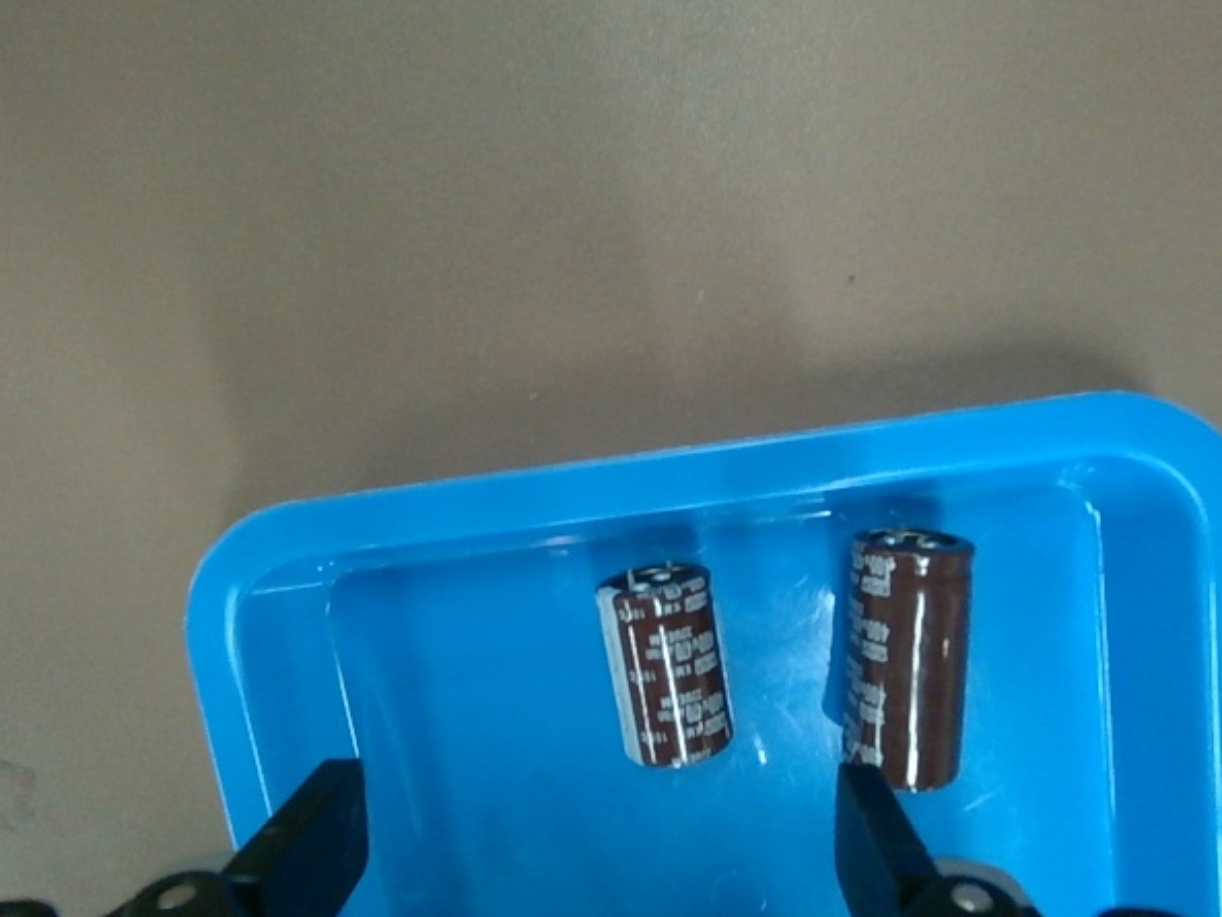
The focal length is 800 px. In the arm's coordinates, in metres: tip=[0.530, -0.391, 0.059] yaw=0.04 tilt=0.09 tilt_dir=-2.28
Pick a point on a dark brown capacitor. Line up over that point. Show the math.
Dark brown capacitor: pixel (656, 608)
Spot straight below the gripper: (620, 726)
Error right in the picture: about 0.009 m
Error up in the picture: about 0.032 m
Picture right, in the arm's axes = (cos(yaw), sin(yaw)) = (cos(0.04), sin(0.04)) = (0.999, 0.040)
Picture up, in the arm's axes = (-sin(yaw), cos(yaw)) = (-0.040, 0.999)
Move = error right * picture right + error up * picture up = 0.009 * (0.999, 0.040) + 0.032 * (-0.040, 0.999) = (0.008, 0.032) m
Target = tip + move = (0.530, -0.391) + (0.008, 0.032) = (0.538, -0.359) m
Distance to move = sqrt(0.008^2 + 0.032^2) = 0.033 m
Already lined up (within 0.02 m)? 0.033 >= 0.02, so no
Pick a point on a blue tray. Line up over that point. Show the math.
Blue tray: pixel (409, 629)
Spot straight below the gripper: (620, 726)
Error right in the picture: about -0.064 m
Error up in the picture: about 0.016 m
Picture right, in the arm's axes = (cos(yaw), sin(yaw)) = (cos(0.04), sin(0.04)) = (0.999, 0.040)
Picture up, in the arm's axes = (-sin(yaw), cos(yaw)) = (-0.040, 0.999)
Move = error right * picture right + error up * picture up = -0.064 * (0.999, 0.040) + 0.016 * (-0.040, 0.999) = (-0.065, 0.013) m
Target = tip + move = (0.530, -0.391) + (-0.065, 0.013) = (0.465, -0.378) m
Distance to move = sqrt((-0.065)^2 + 0.013^2) = 0.066 m
Already lined up (within 0.02 m)? 0.066 >= 0.02, so no
